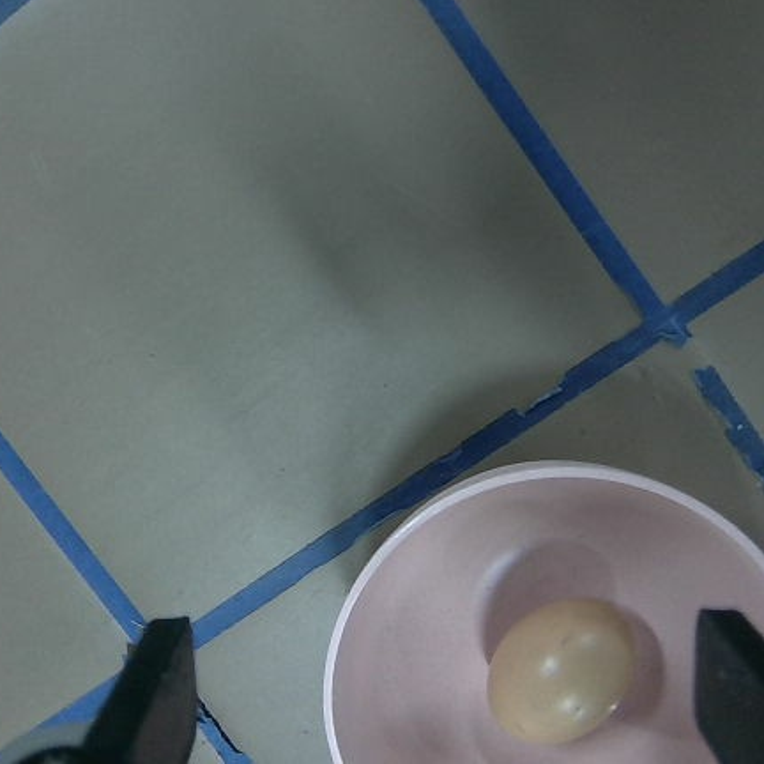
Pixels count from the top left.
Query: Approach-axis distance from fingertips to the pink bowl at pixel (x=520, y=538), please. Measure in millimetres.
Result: roughly 136 millimetres
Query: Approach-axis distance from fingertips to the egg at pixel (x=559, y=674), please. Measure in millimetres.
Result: roughly 107 millimetres
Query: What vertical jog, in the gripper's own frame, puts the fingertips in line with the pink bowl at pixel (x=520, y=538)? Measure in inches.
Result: down by 1.1 inches
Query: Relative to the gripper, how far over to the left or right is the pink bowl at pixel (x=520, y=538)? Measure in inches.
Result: right by 1.6 inches
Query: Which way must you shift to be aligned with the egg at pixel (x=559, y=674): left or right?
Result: right
